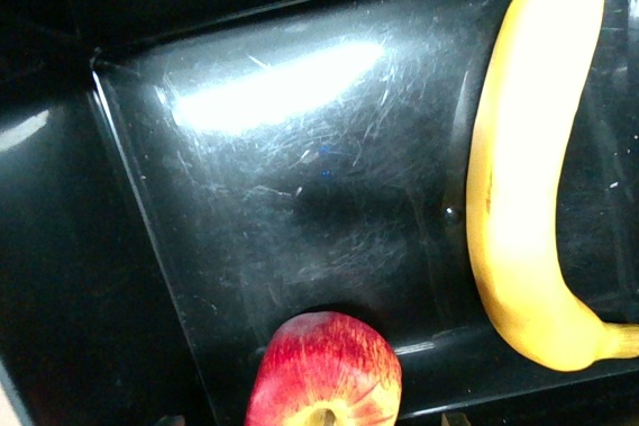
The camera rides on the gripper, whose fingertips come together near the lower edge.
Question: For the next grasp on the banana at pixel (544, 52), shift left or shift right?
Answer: Right!

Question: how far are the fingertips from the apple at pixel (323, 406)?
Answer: Roughly 13 millimetres.

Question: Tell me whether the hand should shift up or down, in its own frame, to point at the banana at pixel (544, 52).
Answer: Up.

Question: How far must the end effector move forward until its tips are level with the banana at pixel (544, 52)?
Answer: Approx. 16 millimetres.

